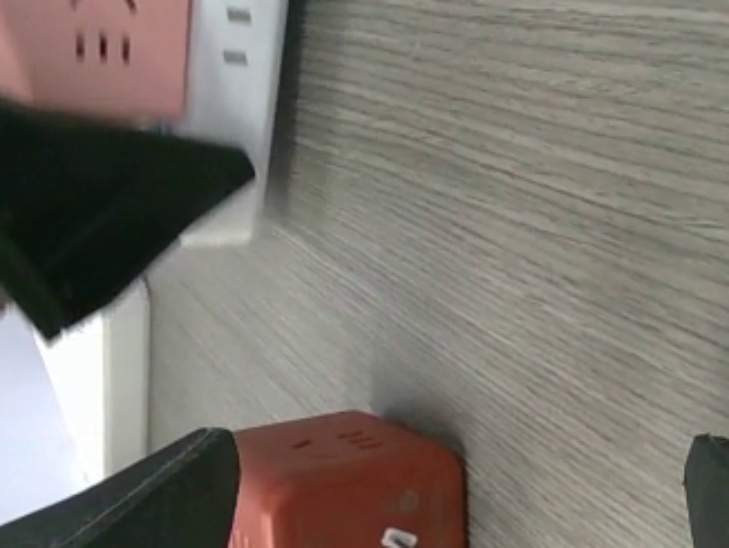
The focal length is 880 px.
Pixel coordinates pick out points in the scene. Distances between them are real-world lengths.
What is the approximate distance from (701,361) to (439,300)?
0.093 meters

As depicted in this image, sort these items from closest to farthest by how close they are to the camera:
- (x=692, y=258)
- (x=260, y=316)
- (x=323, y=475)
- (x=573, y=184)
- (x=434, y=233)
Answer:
(x=692, y=258)
(x=573, y=184)
(x=323, y=475)
(x=434, y=233)
(x=260, y=316)

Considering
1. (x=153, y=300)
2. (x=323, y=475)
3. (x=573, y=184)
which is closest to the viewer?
(x=573, y=184)

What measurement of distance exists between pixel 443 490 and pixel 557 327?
0.061m

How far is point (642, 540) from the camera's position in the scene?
0.568 ft

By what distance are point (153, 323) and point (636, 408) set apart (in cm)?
40.4

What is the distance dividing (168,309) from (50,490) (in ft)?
1.285

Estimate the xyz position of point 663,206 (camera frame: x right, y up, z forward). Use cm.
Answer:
(5.7, 1.3, 16.3)

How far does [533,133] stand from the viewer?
7.75 inches

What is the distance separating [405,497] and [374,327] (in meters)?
0.067

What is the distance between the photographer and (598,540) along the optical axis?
0.610ft

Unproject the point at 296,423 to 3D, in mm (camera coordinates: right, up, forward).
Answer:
(-20, -44, 260)

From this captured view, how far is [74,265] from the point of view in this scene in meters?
0.272

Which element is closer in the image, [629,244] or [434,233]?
[629,244]

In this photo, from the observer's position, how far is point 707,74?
0.151 m

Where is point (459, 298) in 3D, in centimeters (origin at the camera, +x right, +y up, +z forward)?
(2.5, -0.7, 23.0)

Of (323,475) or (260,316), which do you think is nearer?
(323,475)

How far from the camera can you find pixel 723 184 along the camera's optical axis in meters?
0.150

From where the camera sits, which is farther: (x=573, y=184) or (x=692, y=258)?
(x=573, y=184)

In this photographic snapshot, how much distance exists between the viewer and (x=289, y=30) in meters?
0.314

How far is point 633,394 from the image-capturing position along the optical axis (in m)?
0.173

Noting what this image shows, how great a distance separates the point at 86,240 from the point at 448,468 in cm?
12.8

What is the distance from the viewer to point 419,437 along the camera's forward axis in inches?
9.48
